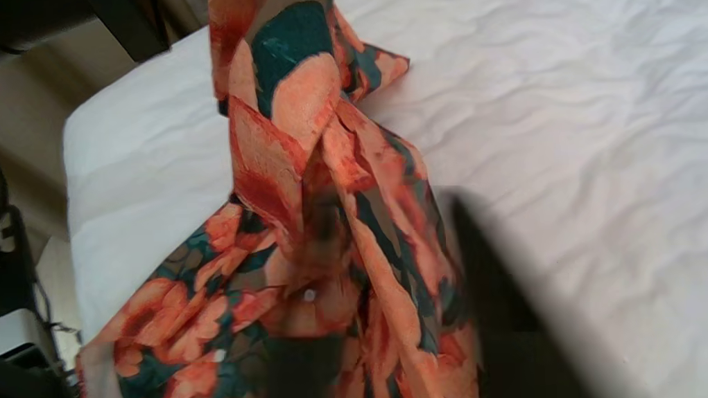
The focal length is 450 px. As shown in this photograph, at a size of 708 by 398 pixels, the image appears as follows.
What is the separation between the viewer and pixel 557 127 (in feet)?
1.579

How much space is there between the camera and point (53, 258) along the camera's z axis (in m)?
1.390

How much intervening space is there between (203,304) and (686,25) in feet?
2.048

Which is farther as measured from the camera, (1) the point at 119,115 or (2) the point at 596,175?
(1) the point at 119,115

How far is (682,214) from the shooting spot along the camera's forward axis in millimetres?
396

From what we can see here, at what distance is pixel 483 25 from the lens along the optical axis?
1.924 ft

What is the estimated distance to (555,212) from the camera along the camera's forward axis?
0.434 meters

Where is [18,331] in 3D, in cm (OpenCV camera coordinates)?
(-41.4, 16.3, 54.0)

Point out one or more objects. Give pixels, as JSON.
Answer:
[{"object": "draped shirt", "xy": [301, 136]}]

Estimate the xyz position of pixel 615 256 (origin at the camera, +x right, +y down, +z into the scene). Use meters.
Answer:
(0.236, 0.052, 0.396)

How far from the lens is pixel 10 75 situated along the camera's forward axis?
103.6 cm

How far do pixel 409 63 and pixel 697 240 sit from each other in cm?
37.5

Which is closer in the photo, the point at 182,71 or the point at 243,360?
the point at 243,360

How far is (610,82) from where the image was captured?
0.491m

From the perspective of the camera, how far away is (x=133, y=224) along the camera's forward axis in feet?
1.931

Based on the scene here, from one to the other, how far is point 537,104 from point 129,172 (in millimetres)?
549

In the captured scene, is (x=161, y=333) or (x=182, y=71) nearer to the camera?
(x=161, y=333)

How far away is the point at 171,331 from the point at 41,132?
0.961 meters
